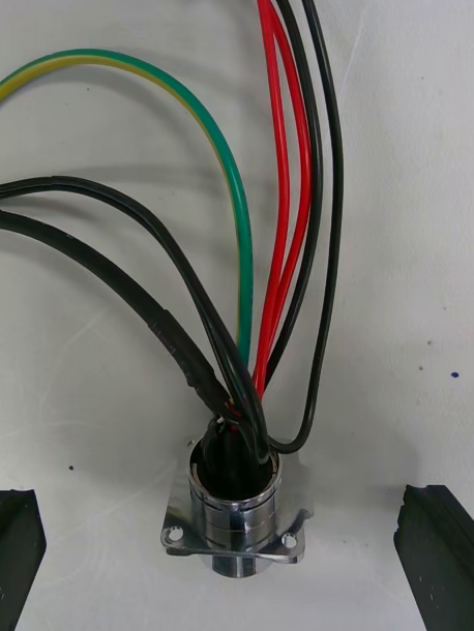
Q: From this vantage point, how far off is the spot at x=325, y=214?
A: 10.6 centimetres
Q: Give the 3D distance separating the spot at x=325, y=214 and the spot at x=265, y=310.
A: 2.9 centimetres
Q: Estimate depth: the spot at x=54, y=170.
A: 11.9 centimetres
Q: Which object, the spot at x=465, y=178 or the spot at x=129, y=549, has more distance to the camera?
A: the spot at x=129, y=549
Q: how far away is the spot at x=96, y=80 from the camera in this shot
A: 11.2 centimetres
